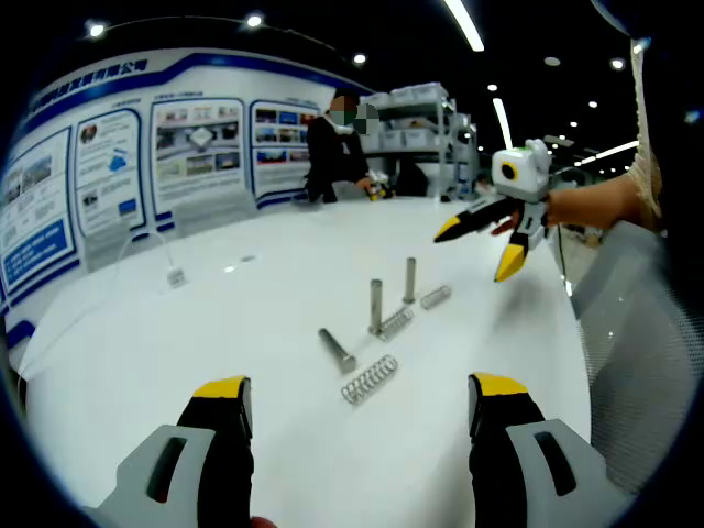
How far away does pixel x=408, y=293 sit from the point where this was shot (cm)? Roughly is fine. 29 cm
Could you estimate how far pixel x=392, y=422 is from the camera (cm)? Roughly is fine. 14 cm
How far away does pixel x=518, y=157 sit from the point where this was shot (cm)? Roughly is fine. 19 cm
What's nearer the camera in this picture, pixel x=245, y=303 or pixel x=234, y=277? pixel x=245, y=303
